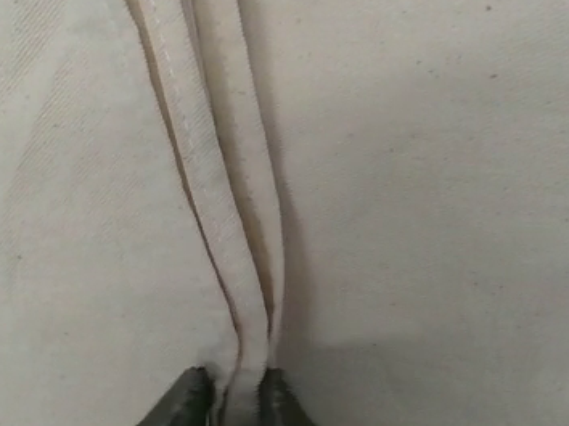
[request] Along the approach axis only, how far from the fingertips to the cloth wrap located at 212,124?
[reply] Around 0.030 meters
